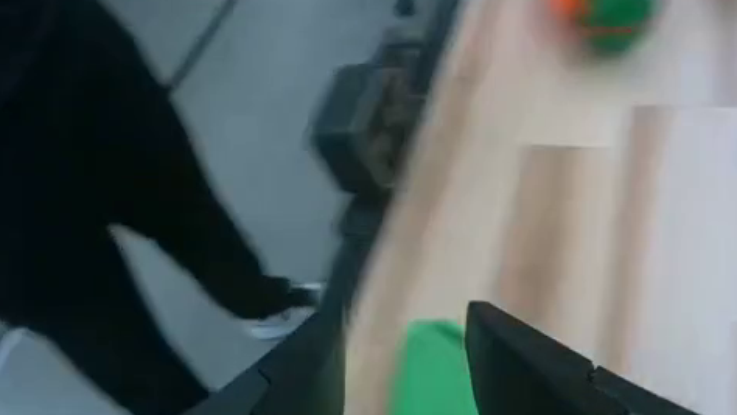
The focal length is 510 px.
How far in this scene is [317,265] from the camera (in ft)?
0.809

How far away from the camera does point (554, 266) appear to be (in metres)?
0.206

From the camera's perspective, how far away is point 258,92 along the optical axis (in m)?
1.694

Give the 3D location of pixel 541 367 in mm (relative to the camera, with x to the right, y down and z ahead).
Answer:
(25, 23, 72)

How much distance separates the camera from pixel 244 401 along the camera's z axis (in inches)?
2.43

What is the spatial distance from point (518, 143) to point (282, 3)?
1.942m

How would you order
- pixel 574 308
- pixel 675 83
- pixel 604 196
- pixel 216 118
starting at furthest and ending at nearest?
pixel 216 118
pixel 675 83
pixel 604 196
pixel 574 308

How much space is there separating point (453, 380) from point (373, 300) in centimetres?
7.1

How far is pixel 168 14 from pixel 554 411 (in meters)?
2.526

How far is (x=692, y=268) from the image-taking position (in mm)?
188

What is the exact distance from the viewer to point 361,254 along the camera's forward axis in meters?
0.238

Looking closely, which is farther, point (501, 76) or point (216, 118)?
point (216, 118)

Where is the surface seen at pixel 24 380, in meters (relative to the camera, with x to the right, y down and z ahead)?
(-0.916, 0.458, 1.290)

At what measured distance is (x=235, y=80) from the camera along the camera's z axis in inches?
70.27

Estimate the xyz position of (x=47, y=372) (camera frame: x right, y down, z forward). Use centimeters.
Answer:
(-84.2, 43.2, 127.7)

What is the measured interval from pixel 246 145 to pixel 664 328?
4.814ft

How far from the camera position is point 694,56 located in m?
0.243

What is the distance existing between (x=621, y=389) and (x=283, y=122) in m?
1.545

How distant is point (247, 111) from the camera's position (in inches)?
64.91

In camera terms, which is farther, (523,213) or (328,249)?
(328,249)

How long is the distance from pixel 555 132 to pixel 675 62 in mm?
66

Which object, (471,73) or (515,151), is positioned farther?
(471,73)

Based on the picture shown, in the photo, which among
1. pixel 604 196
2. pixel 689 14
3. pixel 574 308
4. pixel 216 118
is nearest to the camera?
pixel 574 308
